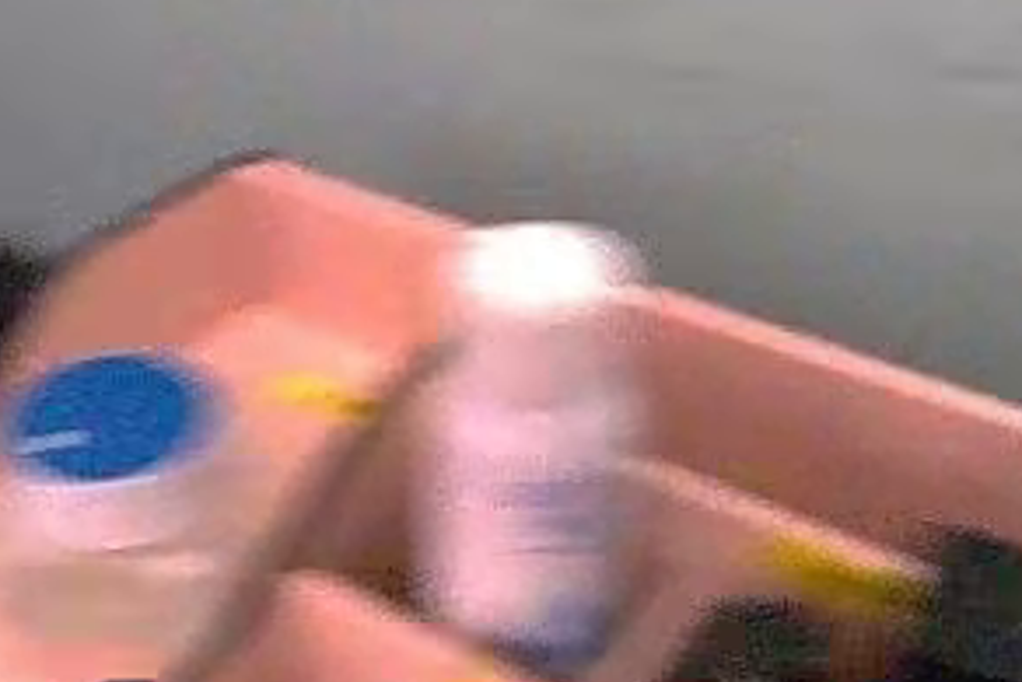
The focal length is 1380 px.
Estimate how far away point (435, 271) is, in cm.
41.2
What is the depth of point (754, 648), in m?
0.282
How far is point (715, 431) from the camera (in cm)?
37.4
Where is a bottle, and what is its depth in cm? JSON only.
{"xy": [533, 424], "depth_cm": 28.4}
